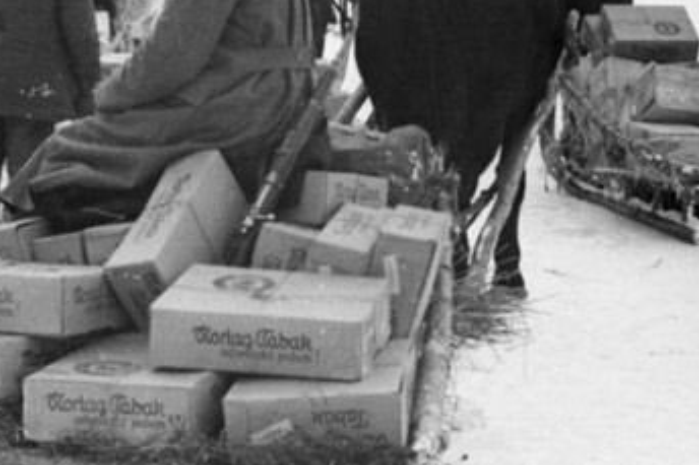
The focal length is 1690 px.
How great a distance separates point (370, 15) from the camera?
22.7 feet

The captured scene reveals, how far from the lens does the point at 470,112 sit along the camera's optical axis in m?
7.03

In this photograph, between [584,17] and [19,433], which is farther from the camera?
[584,17]

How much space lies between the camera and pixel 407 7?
6.81m

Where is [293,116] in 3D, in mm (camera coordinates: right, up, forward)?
(-164, 340, 4966)

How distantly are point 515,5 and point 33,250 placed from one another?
283 centimetres

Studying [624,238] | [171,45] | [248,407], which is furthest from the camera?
[624,238]

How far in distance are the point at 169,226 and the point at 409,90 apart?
271cm

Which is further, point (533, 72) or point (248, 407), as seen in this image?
point (533, 72)

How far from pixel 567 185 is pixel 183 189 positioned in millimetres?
6449

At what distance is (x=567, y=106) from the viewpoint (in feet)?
34.5

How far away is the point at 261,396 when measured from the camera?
3.87m

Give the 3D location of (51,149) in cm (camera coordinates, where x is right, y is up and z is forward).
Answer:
(-87, 24, 494)

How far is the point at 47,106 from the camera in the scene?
722cm

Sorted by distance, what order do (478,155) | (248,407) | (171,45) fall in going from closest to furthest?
(248,407) < (171,45) < (478,155)

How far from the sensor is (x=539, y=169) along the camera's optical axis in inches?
475

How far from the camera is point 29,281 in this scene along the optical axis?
13.9 ft

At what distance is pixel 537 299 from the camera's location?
7.70 metres

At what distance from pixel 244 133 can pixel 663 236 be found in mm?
5080

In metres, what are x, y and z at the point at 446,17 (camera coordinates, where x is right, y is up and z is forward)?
(0.39, 0.87, 6.81)

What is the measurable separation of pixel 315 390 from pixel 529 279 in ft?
15.0

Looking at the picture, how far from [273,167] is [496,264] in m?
2.51
